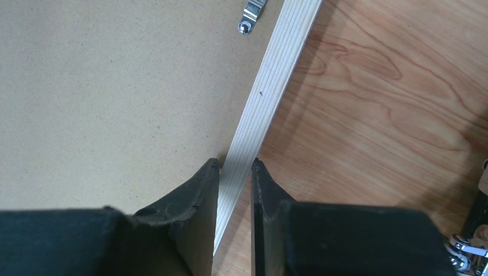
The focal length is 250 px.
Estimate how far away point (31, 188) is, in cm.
21.5
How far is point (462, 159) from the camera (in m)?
0.13
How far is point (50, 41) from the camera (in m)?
0.17
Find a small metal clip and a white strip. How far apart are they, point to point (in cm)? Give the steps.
Small metal clip: pixel (246, 21), depth ≈ 13.3 cm
White strip: pixel (246, 132), depth ≈ 14.7 cm
Offset across the image ≈ 6.0 cm
Depth offset = 14.7 − 13.3 = 1.4 cm
Total distance = √(offset across the image² + depth offset²) = √(6.0² + 1.4²) = 6.2 cm
